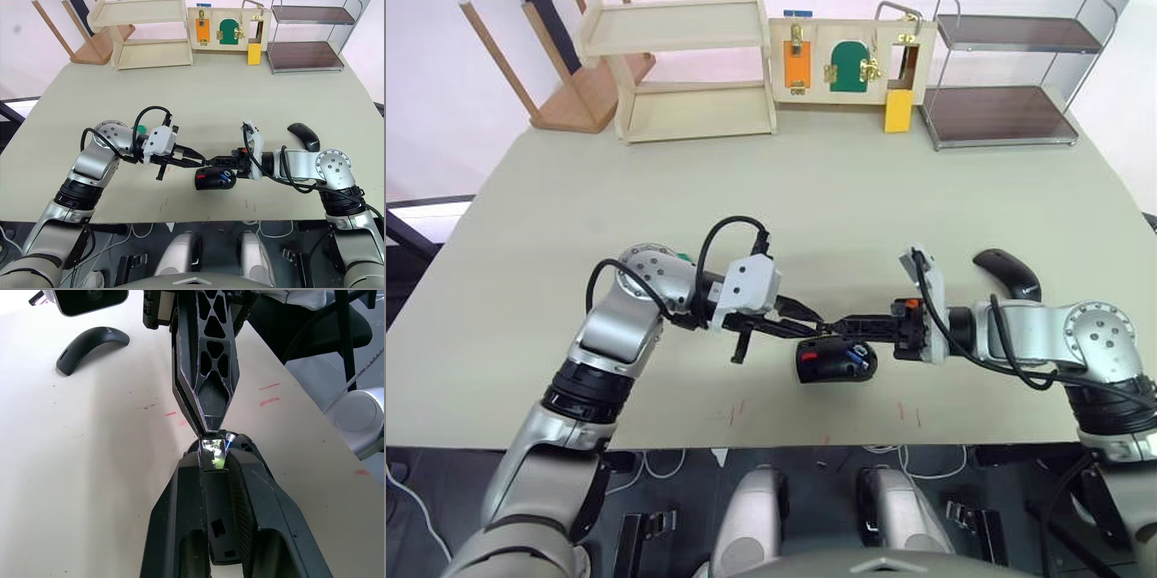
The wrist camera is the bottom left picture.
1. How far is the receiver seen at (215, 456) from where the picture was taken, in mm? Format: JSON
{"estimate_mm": 97}
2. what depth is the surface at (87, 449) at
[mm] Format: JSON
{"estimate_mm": 237}
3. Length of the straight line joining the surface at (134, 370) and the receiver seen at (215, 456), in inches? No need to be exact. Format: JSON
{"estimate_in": 10}
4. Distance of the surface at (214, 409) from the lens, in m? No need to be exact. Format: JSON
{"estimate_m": 0.10}
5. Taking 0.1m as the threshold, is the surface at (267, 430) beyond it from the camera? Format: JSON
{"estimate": true}
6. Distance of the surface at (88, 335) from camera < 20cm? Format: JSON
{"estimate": false}
